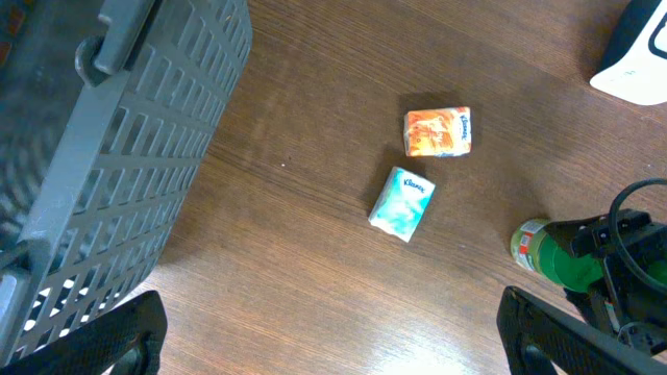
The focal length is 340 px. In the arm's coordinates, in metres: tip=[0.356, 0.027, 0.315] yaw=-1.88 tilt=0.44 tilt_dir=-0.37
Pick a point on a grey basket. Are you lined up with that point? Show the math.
Grey basket: pixel (89, 214)
Where the gripper would land: (325, 212)
Gap right in the image ~ -0.141 m
Gap up in the image ~ 0.016 m
Image right, in the arm's axes = (cos(yaw), sin(yaw)) = (cos(-1.88), sin(-1.88)) = (-0.304, -0.953)
Image up, in the arm's axes = (-sin(yaw), cos(yaw)) = (0.953, -0.304)
Move = gap right * image right + gap up * image up = -0.141 * (-0.304, -0.953) + 0.016 * (0.953, -0.304) = (0.058, 0.130) m
Goal = tip + move = (0.356, 0.027) + (0.058, 0.130) = (0.414, 0.157) m
Distance to move = sqrt(0.058**2 + 0.130**2) = 0.142 m
Lined up (within 0.02 m)? 0.142 >= 0.02, so no
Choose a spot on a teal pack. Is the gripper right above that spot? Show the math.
Teal pack: pixel (401, 204)
Where the gripper would land: (325, 212)
Gap right in the image ~ 0.087 m
Gap up in the image ~ 0.012 m
Image right, in the arm's axes = (cos(yaw), sin(yaw)) = (cos(-1.88), sin(-1.88)) = (-0.304, -0.953)
Image up, in the arm's axes = (-sin(yaw), cos(yaw)) = (0.953, -0.304)
Move = gap right * image right + gap up * image up = 0.087 * (-0.304, -0.953) + 0.012 * (0.953, -0.304) = (-0.015, -0.087) m
Goal = tip + move = (0.356, 0.027) + (-0.015, -0.087) = (0.341, -0.060) m
Distance to move = sqrt((-0.015)**2 + (-0.087)**2) = 0.088 m
Lined up (within 0.02 m)? 0.088 >= 0.02, so no
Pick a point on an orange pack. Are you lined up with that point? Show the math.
Orange pack: pixel (439, 128)
Where the gripper would land: (325, 212)
Gap right in the image ~ 0.131 m
Gap up in the image ~ 0.102 m
Image right, in the arm's axes = (cos(yaw), sin(yaw)) = (cos(-1.88), sin(-1.88)) = (-0.304, -0.953)
Image up, in the arm's axes = (-sin(yaw), cos(yaw)) = (0.953, -0.304)
Move = gap right * image right + gap up * image up = 0.131 * (-0.304, -0.953) + 0.102 * (0.953, -0.304) = (0.057, -0.156) m
Goal = tip + move = (0.356, 0.027) + (0.057, -0.156) = (0.413, -0.129) m
Distance to move = sqrt(0.057**2 + (-0.156)**2) = 0.166 m
Lined up (within 0.02 m)? 0.166 >= 0.02, so no
